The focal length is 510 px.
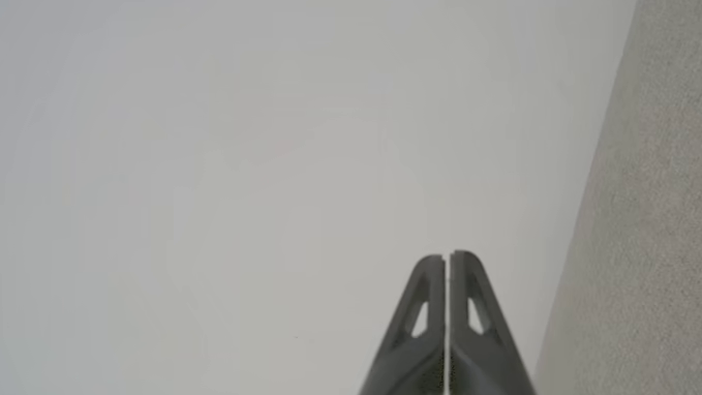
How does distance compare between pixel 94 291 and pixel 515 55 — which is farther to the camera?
pixel 94 291

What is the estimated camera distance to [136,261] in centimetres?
64.7

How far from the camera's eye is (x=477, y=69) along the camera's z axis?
1.692 feet

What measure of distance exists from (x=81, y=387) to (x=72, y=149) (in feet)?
1.095

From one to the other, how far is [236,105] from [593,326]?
406 millimetres

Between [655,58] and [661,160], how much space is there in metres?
0.070

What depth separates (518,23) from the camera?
0.494 metres

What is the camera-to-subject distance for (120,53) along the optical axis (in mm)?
543

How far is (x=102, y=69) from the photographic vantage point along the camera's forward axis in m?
0.550

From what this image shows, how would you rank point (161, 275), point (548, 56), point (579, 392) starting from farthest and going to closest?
point (161, 275), point (548, 56), point (579, 392)

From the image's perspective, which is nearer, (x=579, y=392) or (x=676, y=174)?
(x=676, y=174)

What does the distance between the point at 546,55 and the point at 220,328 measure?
0.511m

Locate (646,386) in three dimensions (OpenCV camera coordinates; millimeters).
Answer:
(166, 107, 267)

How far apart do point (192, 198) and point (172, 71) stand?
14.1 centimetres

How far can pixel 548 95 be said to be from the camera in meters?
0.520

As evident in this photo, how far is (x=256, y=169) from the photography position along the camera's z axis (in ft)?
1.923

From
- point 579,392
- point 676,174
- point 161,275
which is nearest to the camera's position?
point 676,174

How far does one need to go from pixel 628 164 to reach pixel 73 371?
71.3cm

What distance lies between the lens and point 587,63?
50.4 cm

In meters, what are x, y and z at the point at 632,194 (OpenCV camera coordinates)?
(0.180, -0.001, 0.305)

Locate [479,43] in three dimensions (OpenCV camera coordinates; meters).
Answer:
(0.131, -0.157, 0.505)

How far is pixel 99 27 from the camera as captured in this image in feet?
1.745
